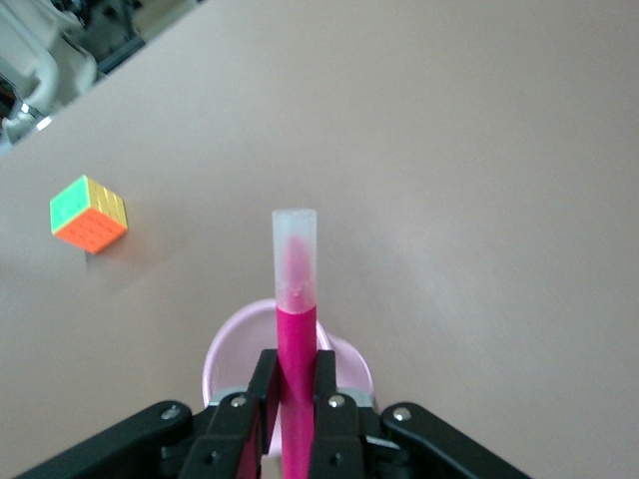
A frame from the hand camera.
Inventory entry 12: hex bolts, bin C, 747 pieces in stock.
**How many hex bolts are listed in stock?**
The entry lists 747 hex bolts in stock.

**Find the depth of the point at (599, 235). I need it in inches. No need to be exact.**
11

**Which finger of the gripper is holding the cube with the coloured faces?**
Neither; the cube is on the flat surface.

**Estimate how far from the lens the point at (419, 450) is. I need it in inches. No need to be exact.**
4

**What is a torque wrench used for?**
It tightens a bolt or nut to a set amount of torque.

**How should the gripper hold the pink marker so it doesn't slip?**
Grip the body firmly but gently.

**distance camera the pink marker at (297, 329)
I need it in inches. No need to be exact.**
6

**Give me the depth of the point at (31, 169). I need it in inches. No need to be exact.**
27

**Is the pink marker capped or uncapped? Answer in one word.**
Capped

